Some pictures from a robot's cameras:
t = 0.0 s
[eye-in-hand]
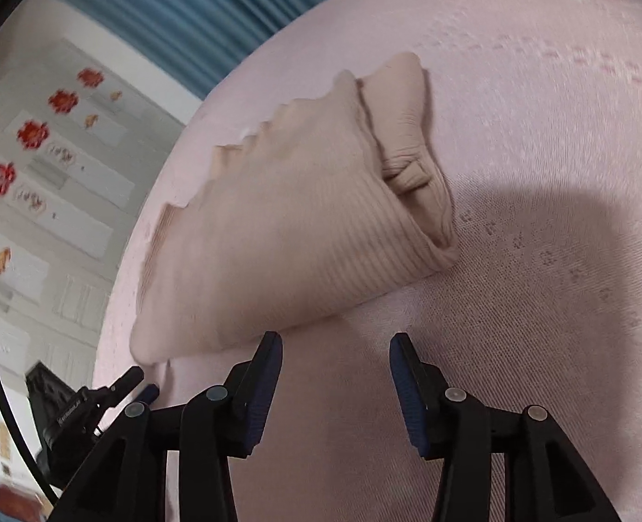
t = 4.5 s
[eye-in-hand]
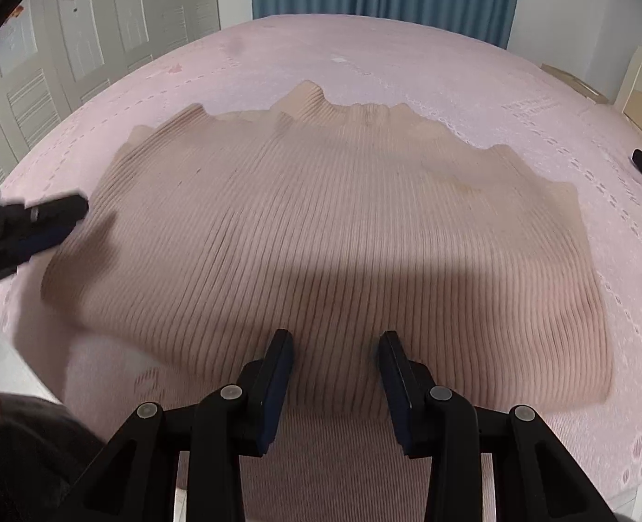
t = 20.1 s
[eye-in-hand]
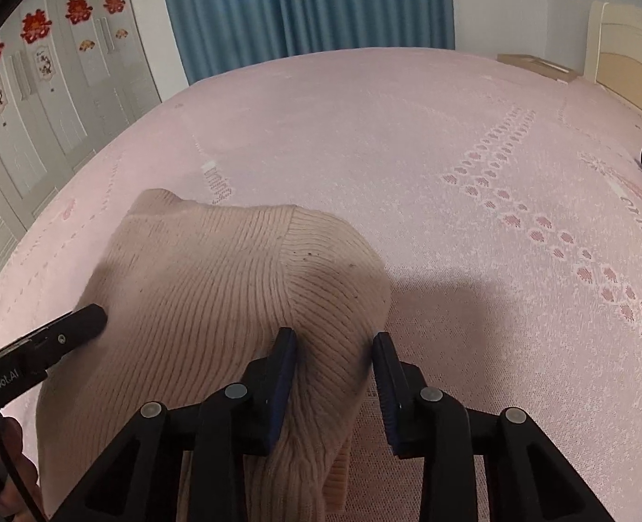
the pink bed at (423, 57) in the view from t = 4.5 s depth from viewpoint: 48.3 centimeters
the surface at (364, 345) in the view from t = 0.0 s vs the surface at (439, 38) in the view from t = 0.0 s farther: the surface at (439, 38) in the view from t = 0.0 s
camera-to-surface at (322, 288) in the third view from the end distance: 14.5 centimeters
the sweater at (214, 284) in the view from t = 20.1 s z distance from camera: 14.7 centimeters
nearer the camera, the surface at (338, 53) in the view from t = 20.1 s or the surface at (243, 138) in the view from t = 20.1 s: the surface at (243, 138) in the view from t = 20.1 s
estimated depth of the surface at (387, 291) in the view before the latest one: 13.1 centimeters
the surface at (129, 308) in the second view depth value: 13.2 centimeters
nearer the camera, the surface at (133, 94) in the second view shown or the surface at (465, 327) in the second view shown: the surface at (465, 327) in the second view shown
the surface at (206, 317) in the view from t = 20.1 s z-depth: 13.3 centimeters
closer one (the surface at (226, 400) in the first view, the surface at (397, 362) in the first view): the surface at (226, 400) in the first view
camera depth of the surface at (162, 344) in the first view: 24.0 centimeters
